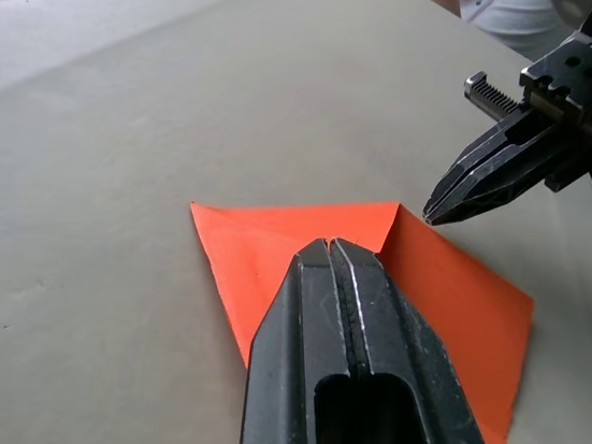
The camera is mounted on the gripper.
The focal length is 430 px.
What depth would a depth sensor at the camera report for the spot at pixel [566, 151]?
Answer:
~0.186 m.
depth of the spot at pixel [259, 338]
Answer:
~0.067 m.
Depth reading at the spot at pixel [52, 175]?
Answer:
~0.159 m.
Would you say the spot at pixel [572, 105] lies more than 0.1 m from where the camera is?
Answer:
Yes.
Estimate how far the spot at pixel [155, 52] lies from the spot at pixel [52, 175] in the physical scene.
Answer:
~0.116 m.
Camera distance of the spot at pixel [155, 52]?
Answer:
~0.242 m.
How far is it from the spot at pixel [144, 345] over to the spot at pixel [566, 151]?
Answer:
~0.188 m.
